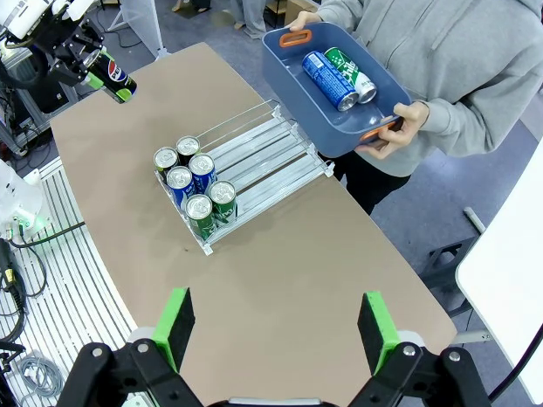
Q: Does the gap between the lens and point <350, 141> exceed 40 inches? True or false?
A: false
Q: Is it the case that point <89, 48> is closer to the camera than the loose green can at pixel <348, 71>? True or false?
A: true
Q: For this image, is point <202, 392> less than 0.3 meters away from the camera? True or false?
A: false
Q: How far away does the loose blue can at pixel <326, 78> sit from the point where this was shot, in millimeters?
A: 577 millimeters
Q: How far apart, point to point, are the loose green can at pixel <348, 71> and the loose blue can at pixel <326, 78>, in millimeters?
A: 52 millimeters
